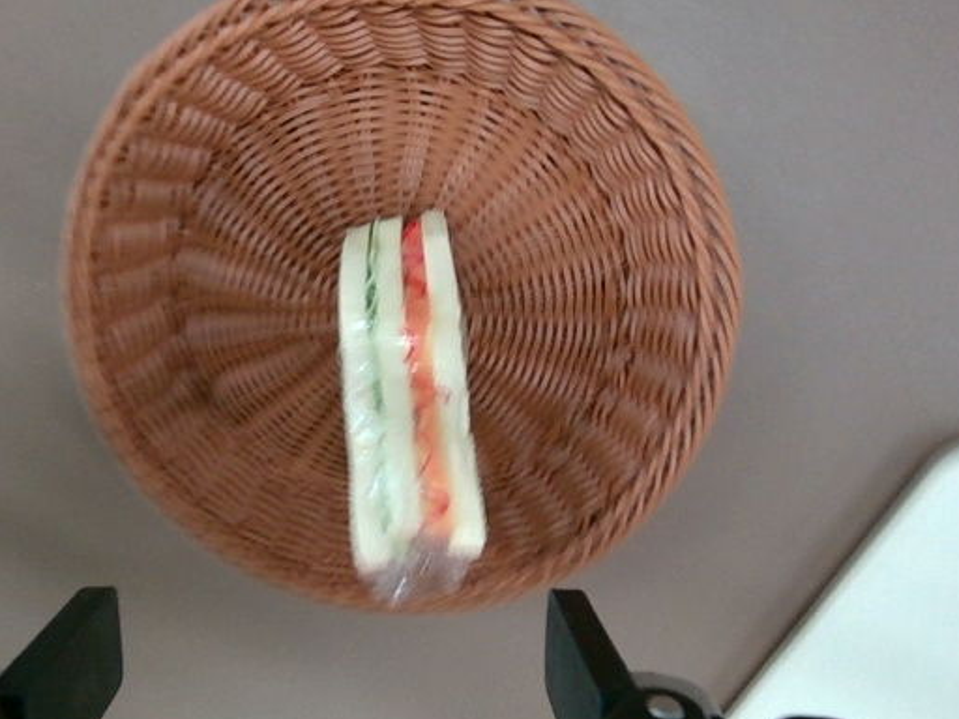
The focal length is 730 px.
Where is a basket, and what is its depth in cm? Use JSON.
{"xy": [165, 283], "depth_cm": 35.3}
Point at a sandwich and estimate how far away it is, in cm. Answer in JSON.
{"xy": [411, 410], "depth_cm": 28.2}
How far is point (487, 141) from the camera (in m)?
0.33
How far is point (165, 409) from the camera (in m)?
0.36
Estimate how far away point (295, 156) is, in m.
0.33
